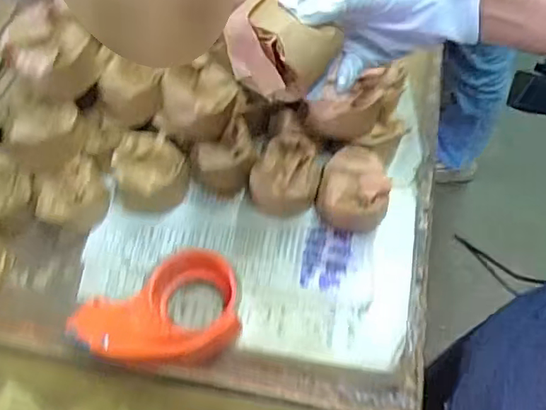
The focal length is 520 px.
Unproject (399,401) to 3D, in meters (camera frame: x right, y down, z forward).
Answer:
(0.114, 0.177, 0.470)

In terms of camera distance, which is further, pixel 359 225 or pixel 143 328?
pixel 359 225

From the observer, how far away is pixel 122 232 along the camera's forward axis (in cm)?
57.5

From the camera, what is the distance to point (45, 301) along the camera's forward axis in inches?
20.84

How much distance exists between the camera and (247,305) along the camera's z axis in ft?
1.690

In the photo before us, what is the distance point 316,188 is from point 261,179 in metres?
0.063

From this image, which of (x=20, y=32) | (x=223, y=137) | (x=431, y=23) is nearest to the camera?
(x=431, y=23)

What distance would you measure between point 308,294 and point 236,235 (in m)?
0.100

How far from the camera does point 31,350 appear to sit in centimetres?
51.2

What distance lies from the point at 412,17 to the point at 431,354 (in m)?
1.121

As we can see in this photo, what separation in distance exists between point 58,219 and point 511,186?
130.6 cm

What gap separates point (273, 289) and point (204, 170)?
0.143 metres

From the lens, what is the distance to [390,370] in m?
0.481

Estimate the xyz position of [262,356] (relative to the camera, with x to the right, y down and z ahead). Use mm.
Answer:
(-10, 145, 497)

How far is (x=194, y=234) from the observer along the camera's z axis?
0.563 meters

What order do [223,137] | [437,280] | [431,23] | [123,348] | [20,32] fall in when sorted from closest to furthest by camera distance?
[431,23] → [123,348] → [20,32] → [223,137] → [437,280]

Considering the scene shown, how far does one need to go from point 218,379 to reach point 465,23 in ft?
1.214

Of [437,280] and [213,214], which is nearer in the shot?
[213,214]

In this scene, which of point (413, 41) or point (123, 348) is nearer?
point (413, 41)

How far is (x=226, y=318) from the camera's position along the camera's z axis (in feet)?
1.535

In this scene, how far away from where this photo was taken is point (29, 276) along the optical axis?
21.14 inches

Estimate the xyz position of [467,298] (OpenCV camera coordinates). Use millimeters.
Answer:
(510, 245, 1362)

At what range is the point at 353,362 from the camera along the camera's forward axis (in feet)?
1.614
